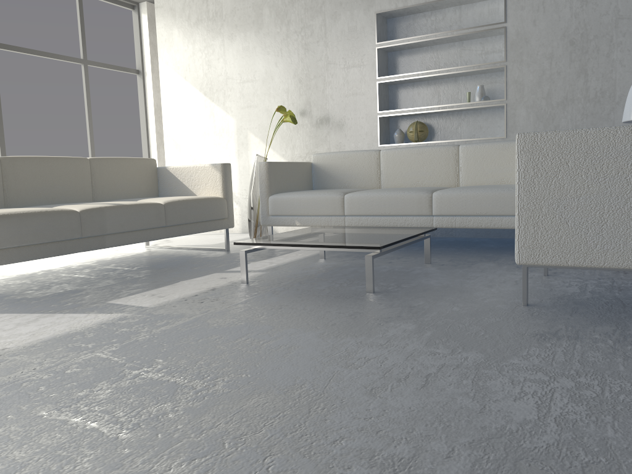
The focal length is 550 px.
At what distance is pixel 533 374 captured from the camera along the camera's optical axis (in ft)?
4.17

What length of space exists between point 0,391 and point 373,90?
3420mm

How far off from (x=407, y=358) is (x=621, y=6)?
3022mm

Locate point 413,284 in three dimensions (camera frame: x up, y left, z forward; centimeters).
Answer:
(-21, -42, 235)

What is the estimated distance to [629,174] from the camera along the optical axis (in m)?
1.65

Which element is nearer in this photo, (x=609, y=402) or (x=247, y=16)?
(x=609, y=402)

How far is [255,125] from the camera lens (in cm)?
470

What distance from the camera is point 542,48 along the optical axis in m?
3.55

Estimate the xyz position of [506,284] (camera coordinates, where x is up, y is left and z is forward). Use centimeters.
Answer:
(-20, -79, 228)

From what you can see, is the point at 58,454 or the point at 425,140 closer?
the point at 58,454

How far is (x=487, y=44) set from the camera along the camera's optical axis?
12.8 feet

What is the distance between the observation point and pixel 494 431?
100 centimetres

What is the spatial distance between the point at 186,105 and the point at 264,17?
110 cm

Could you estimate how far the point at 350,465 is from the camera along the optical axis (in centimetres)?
91

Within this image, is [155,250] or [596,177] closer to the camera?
[596,177]

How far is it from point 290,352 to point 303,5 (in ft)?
11.7

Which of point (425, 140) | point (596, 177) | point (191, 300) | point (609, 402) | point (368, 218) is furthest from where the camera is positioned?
point (425, 140)

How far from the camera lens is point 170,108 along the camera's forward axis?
16.9 ft

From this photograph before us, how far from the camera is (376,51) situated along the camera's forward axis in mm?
4095

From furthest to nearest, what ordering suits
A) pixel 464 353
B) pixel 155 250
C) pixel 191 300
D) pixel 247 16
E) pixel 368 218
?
pixel 247 16
pixel 155 250
pixel 368 218
pixel 191 300
pixel 464 353

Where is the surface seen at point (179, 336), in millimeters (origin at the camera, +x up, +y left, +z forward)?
(-309, 427, 1708)

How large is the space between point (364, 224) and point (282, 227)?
4.65ft

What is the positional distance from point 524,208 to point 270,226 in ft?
7.20
